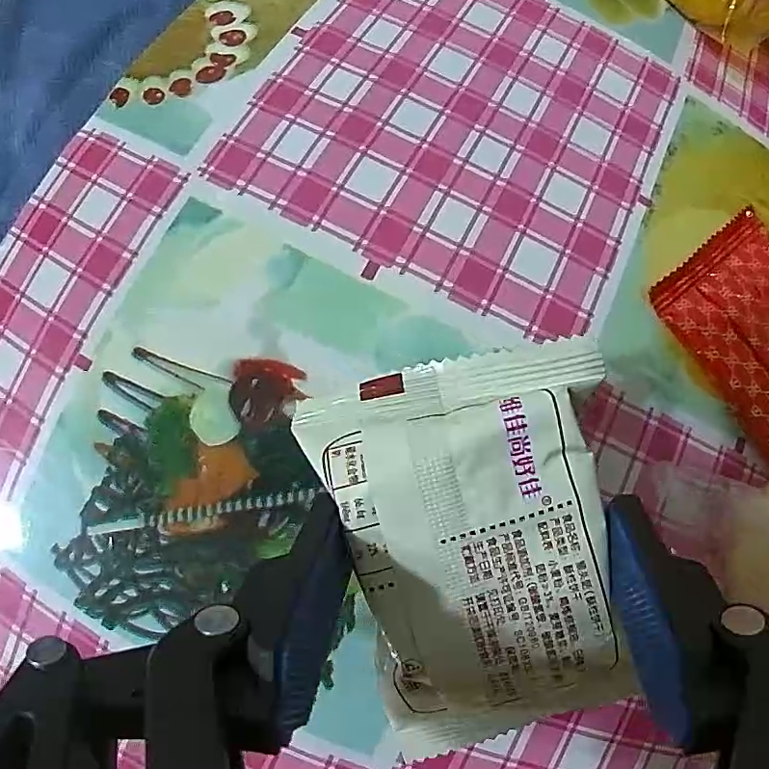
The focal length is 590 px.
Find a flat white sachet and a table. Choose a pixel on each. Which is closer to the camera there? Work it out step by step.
Flat white sachet: at (476, 543), depth ≈ 10.5 cm
Table: at (456, 148), depth ≈ 16.7 cm
Depths: 10.5 < 16.7
Closer: flat white sachet
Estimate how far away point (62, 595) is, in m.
0.116
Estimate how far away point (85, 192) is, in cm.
14.0
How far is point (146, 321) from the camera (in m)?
0.138
